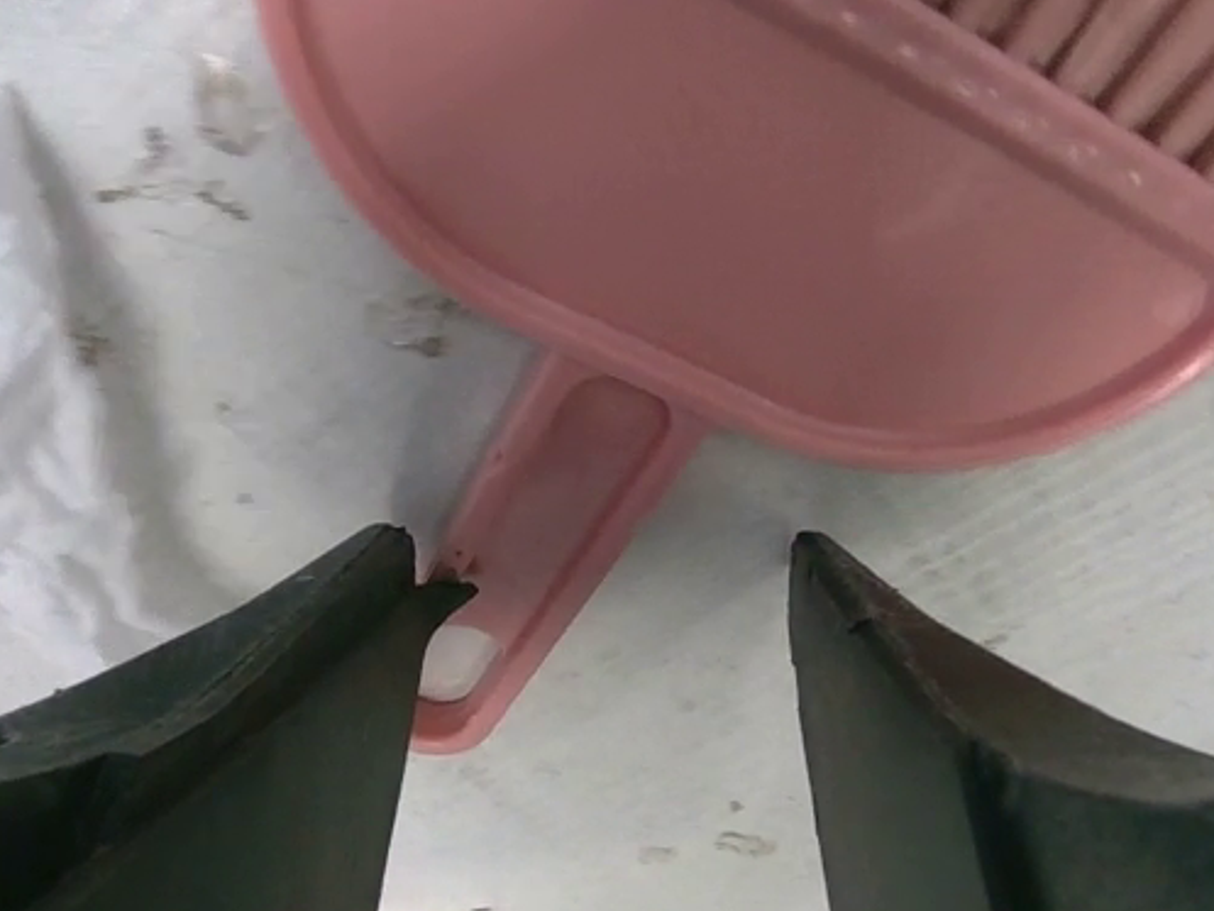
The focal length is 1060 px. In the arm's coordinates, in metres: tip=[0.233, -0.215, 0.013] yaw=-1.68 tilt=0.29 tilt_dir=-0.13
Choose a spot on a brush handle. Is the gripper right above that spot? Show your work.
Brush handle: at (587, 453)
Going straight down, the gripper lands at: (600, 539)
Error right in the image ≈ -0.002 m
Error up in the image ≈ 0.015 m
Image right, in the arm's axes = (cos(yaw), sin(yaw)) = (cos(-1.68), sin(-1.68)) = (-0.109, -0.994)
Image up, in the arm's axes = (-sin(yaw), cos(yaw)) = (0.994, -0.109)
Move = error right × image right + error up × image up = -0.002 × (-0.109, -0.994) + 0.015 × (0.994, -0.109) = (0.015, 0.000) m
New position = tip + move = (0.233, -0.215) + (0.015, 0.000) = (0.248, -0.215) m
Length of the move = √(0.015² + 0.000²) = 0.015 m
Lined up (within 0.02 m)? 0.015 < 0.02, so yes
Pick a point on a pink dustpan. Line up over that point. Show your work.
Pink dustpan: at (834, 250)
Going straight down, the gripper lands at: (600, 539)
Error right in the image ≈ 0.028 m
Error up in the image ≈ 0.047 m
Image right, in the arm's axes = (cos(yaw), sin(yaw)) = (cos(-1.68), sin(-1.68)) = (-0.109, -0.994)
Image up, in the arm's axes = (-sin(yaw), cos(yaw)) = (0.994, -0.109)
Move = error right × image right + error up × image up = 0.028 × (-0.109, -0.994) + 0.047 × (0.994, -0.109) = (0.044, -0.033) m
New position = tip + move = (0.233, -0.215) + (0.044, -0.033) = (0.277, -0.248) m
Length of the move = √(0.044² + (-0.033)²) = 0.055 m
Lined up before moving (within 0.02 m)? 0.055 ≥ 0.02, so no
